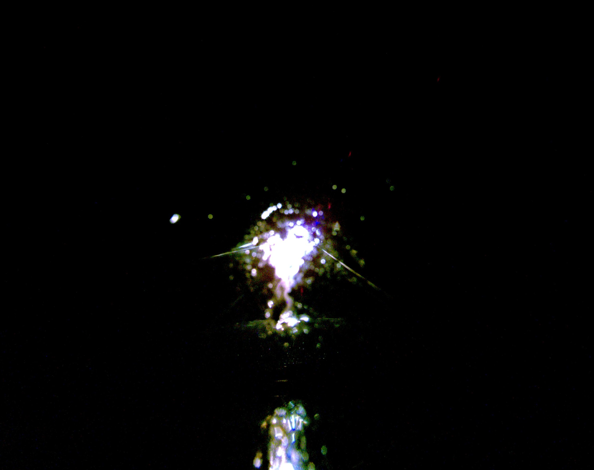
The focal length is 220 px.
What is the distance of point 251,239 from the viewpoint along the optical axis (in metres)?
34.9

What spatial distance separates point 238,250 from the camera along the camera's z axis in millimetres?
25474

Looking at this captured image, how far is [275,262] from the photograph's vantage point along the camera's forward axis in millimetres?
13044

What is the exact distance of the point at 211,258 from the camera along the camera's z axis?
698 inches

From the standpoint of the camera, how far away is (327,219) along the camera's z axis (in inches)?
967

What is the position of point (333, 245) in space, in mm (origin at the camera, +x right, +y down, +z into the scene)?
(4168, 1487, 29118)

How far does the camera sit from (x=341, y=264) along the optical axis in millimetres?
11725

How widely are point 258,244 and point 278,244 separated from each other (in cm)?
486

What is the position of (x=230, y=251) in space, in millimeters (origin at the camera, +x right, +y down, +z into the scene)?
(-7191, 1811, 22661)

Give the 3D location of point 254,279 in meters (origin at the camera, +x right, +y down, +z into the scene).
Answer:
(-1.60, 1.55, 7.70)

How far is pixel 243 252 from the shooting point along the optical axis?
23145mm

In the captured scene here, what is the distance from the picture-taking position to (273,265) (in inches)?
476

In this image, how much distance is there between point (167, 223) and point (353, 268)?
83.8m

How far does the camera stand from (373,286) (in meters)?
6.56
